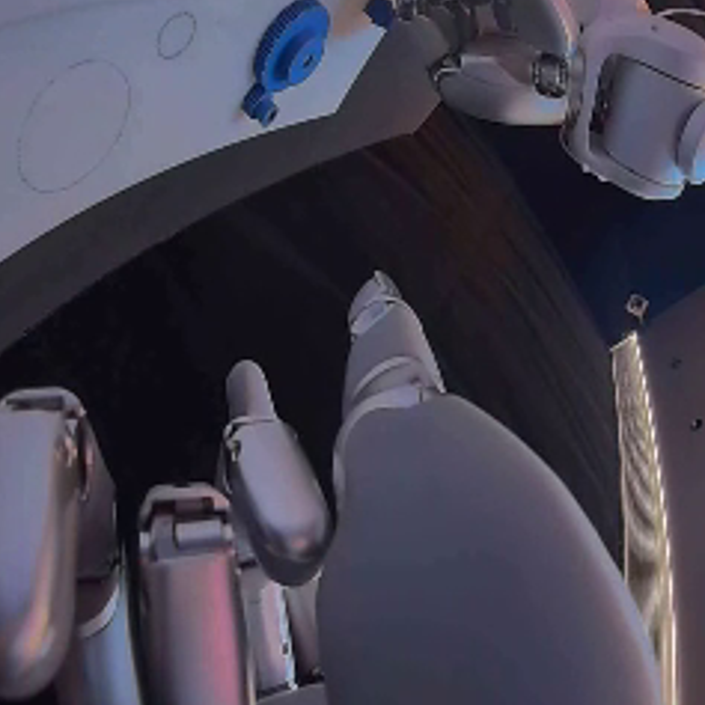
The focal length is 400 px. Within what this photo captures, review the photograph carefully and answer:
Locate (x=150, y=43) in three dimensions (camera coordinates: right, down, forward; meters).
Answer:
(-0.098, -0.126, 0.168)

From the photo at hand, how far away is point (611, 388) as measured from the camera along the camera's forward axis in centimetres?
235.9

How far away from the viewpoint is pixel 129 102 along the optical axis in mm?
184

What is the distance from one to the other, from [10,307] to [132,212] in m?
0.10

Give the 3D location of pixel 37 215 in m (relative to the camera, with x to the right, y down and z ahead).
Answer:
(-0.167, -0.066, 0.176)

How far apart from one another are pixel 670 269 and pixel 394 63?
108.83 inches

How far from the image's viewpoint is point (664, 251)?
7.289 ft

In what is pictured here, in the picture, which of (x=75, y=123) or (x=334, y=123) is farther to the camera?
(x=334, y=123)

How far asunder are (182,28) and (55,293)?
0.17 metres

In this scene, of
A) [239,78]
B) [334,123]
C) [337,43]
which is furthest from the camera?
[334,123]

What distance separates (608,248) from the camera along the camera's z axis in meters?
2.42

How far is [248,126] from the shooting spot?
0.31 meters

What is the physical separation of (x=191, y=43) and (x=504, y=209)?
2.31m

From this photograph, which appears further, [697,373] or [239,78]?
[697,373]

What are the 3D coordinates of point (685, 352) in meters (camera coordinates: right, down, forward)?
(1.986, -0.089, 1.925)

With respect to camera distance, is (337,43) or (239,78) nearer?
(239,78)

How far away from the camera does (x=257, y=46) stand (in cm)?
23.8

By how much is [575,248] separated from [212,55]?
2.86 meters

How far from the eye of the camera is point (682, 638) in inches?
38.57

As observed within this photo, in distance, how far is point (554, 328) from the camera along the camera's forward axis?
6.595 feet

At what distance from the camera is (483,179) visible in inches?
85.17

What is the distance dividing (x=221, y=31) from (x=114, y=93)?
67 millimetres

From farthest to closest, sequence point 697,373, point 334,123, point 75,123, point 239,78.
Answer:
point 697,373
point 334,123
point 239,78
point 75,123
